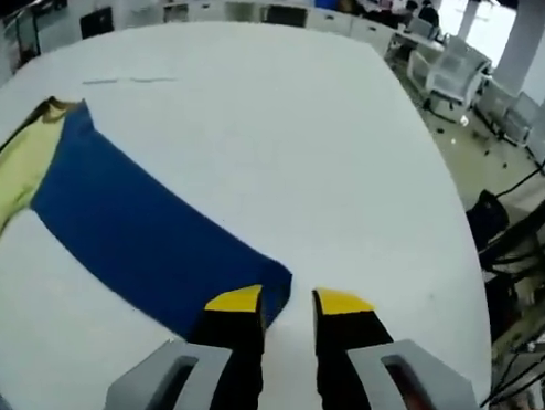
Operator: Is distance camera to the spot at pixel (440, 75) smaller than 27 inches?
Robot: No.
Operator: how far away is the spot at pixel (136, 303) from the spot at pixel (274, 283)
Robot: 4 inches.
Operator: Which is closest to the camera between the spot at pixel (142, 59) and the spot at pixel (183, 238)?
Robot: The spot at pixel (183, 238).
